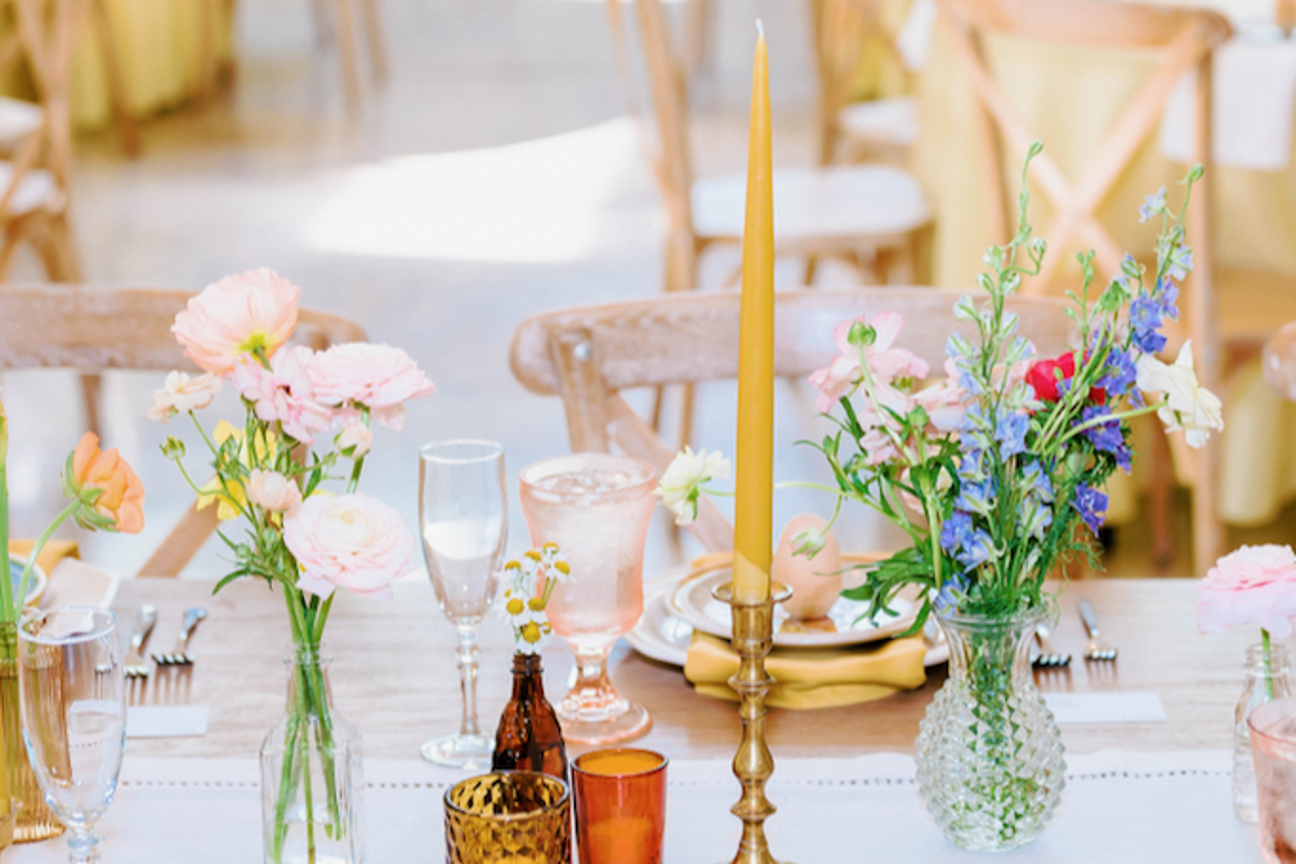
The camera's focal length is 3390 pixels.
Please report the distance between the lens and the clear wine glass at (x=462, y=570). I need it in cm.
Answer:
~200.9 centimeters
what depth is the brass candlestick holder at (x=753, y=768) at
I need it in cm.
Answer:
~175.5 centimeters
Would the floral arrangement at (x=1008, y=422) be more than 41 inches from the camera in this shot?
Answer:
yes
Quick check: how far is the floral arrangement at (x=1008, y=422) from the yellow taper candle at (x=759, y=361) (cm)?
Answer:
~15.7 centimeters
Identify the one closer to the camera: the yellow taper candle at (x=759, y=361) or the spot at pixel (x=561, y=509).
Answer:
the yellow taper candle at (x=759, y=361)
